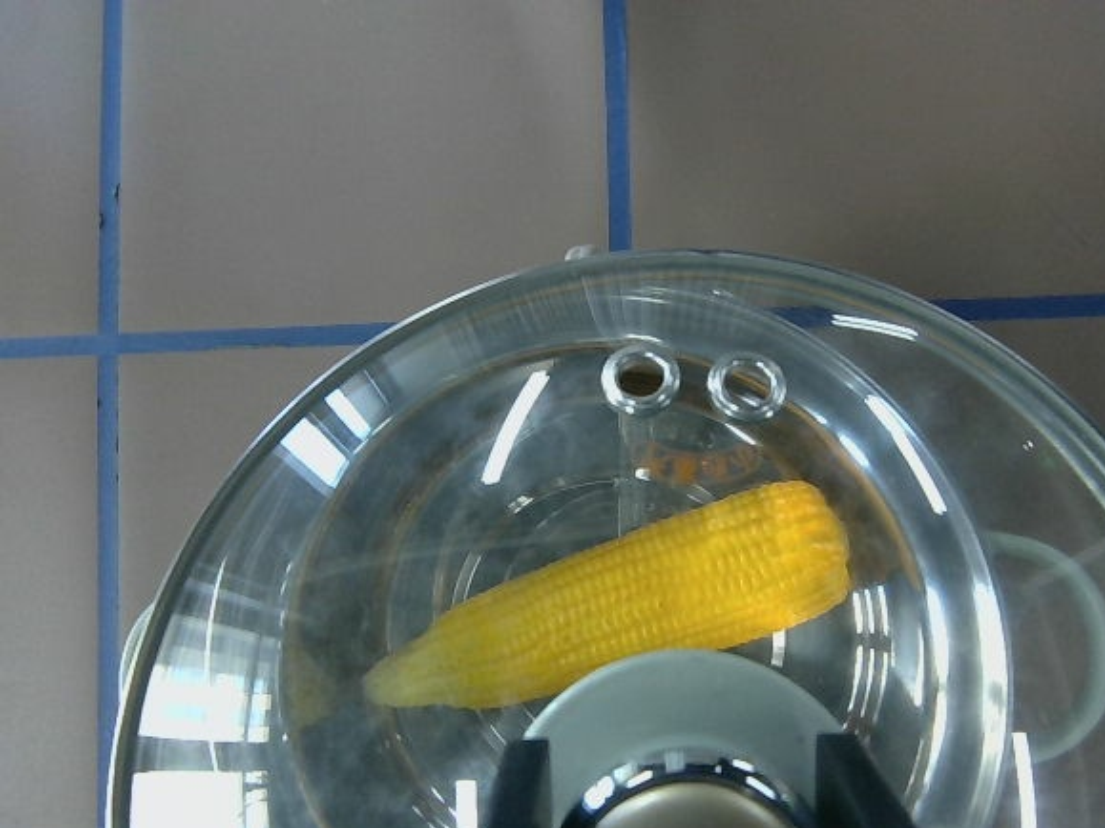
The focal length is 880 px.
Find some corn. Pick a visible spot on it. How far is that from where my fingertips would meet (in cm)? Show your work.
Where the fingertips would meet: at (681, 783), depth: about 16.0 cm
Corn: at (722, 573), depth: about 28.2 cm
Forward = object depth - fingertip depth = 28.2 - 16.0 = 12.2 cm
Right of the fingertips: about 2.1 cm
Down from the fingertips: about -2.1 cm
Distance = sqrt(forward^2 + right^2 + down^2) = sqrt(12.2^2 + 2.1^2 + (-2.1)^2) = 12.6 cm
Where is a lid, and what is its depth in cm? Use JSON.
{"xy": [1016, 653], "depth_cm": 25.0}
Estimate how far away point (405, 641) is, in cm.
27.5
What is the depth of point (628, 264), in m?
0.232
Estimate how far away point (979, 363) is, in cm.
22.3
